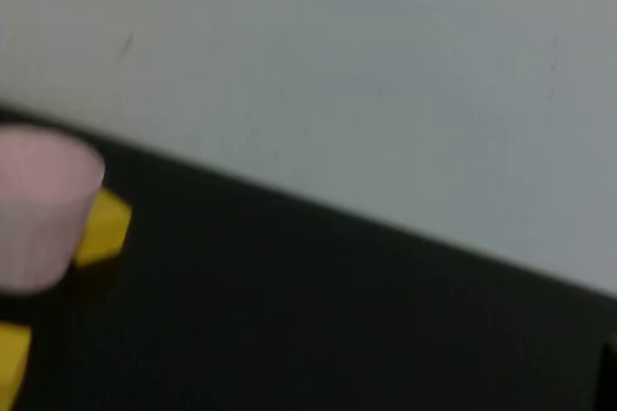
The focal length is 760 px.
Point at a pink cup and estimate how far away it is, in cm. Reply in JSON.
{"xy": [29, 179], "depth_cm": 51.5}
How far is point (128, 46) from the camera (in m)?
0.66
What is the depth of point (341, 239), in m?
0.67
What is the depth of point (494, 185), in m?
0.70
